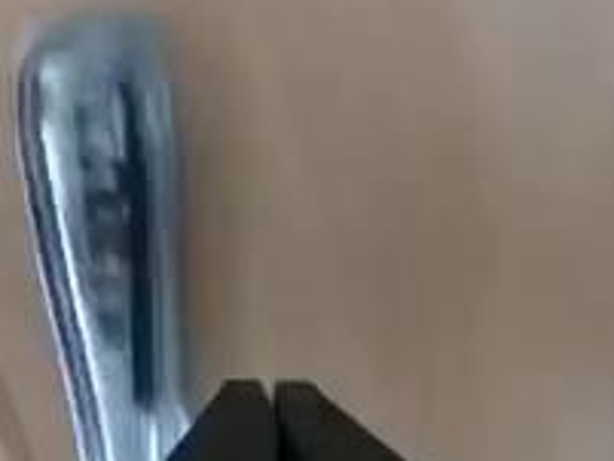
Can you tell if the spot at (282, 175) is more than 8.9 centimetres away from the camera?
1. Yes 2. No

1. Yes

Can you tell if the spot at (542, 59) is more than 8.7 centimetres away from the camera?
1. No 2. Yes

2. Yes

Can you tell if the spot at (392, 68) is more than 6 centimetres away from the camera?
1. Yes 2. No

1. Yes

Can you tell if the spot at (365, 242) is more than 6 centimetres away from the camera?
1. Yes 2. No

1. Yes

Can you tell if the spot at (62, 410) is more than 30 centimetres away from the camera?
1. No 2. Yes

1. No

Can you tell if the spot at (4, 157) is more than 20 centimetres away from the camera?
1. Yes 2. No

2. No

